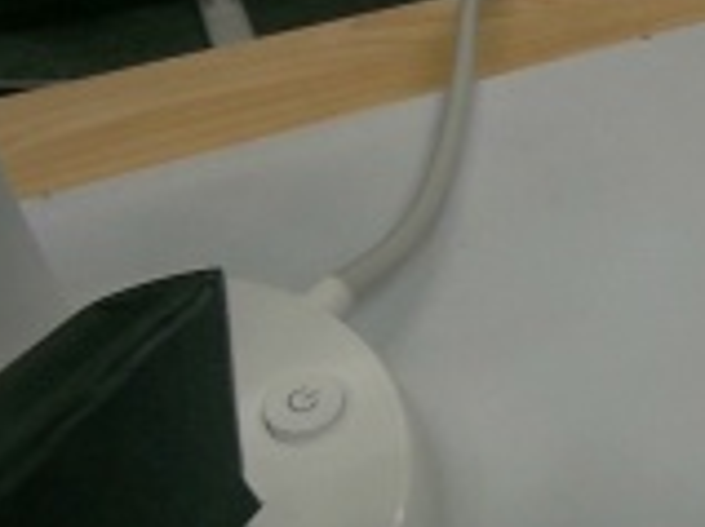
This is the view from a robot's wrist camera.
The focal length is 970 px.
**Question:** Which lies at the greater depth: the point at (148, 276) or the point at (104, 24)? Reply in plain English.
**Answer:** the point at (104, 24)

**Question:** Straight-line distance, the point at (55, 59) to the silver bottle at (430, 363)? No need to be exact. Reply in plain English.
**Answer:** I can't find the silver bottle in this picture.

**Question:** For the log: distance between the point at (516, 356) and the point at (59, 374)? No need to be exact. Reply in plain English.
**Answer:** Straight line: 6 inches.

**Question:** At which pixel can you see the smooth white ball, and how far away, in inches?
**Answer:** There isn't a smooth white ball in this view.

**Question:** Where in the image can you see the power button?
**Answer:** (303, 405)

